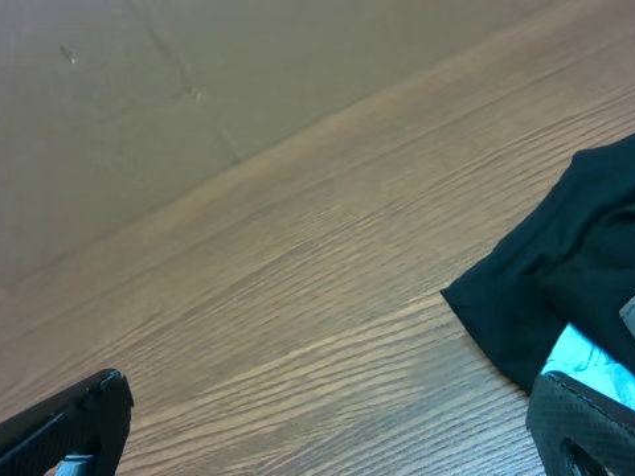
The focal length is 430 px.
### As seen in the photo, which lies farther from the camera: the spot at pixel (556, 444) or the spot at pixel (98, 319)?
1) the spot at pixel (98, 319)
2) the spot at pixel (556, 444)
1) the spot at pixel (98, 319)

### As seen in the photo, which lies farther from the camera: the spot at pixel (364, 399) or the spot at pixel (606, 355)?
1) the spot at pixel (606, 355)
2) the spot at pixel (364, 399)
2) the spot at pixel (364, 399)

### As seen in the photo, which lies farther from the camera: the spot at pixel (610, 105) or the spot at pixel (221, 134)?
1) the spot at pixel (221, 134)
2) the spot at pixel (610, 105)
1) the spot at pixel (221, 134)

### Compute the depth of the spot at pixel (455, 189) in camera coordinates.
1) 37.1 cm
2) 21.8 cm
1) 37.1 cm

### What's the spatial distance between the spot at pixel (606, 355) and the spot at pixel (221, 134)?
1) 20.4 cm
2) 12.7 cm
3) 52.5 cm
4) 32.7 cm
3) 52.5 cm

